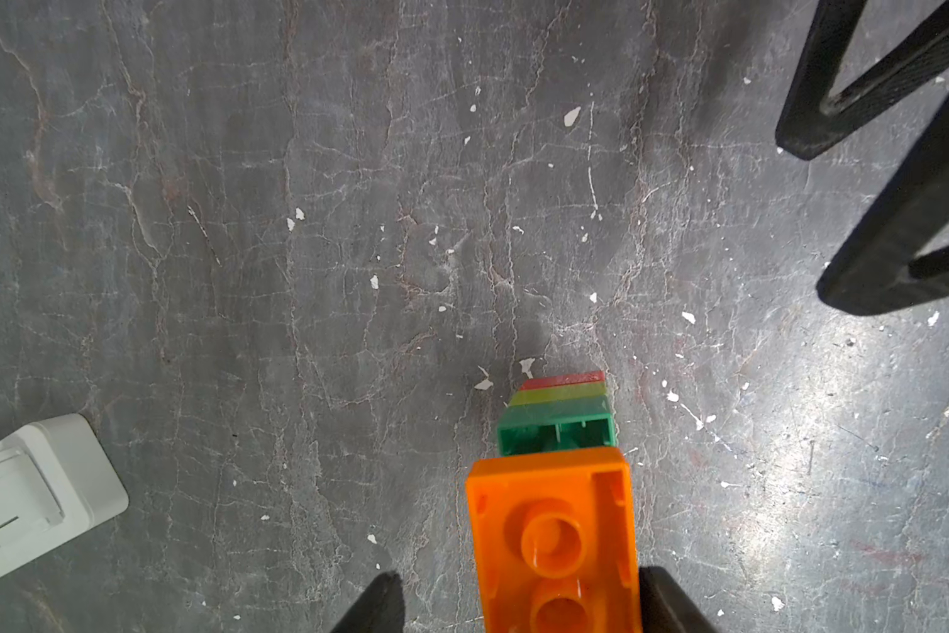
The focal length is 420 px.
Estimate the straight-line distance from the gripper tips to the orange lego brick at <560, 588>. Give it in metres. 0.017 metres
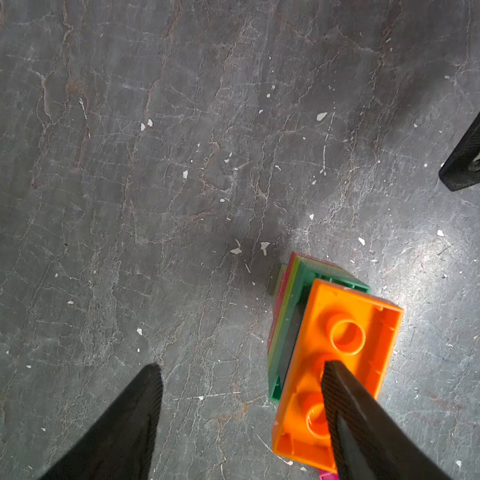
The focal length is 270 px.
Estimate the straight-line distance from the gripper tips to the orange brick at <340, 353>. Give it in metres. 0.037 metres
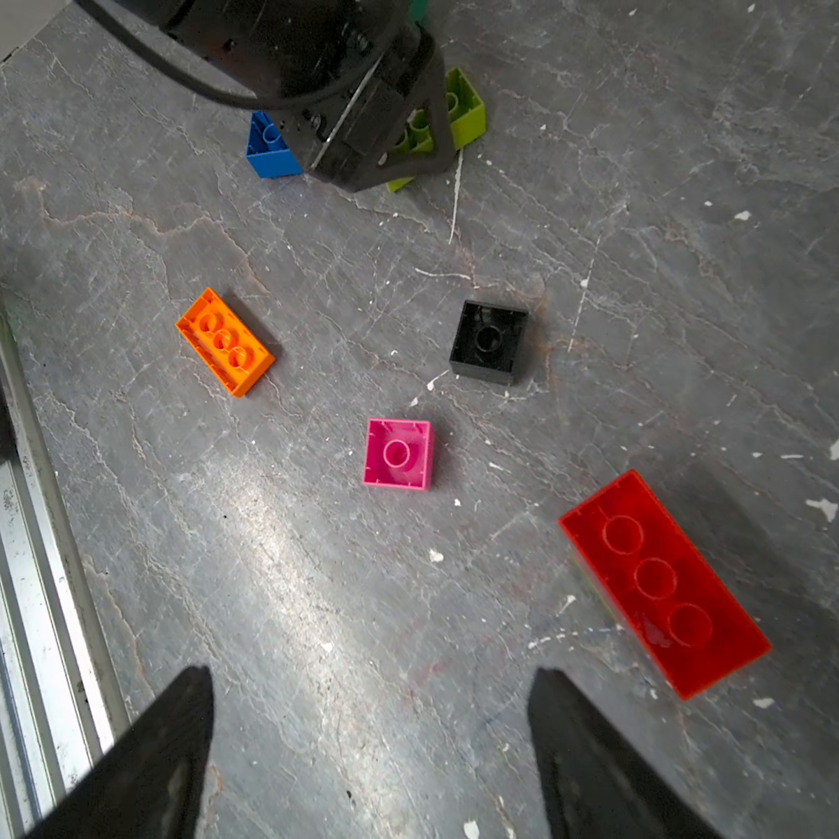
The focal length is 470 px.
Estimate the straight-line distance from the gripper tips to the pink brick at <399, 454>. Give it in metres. 0.146 metres
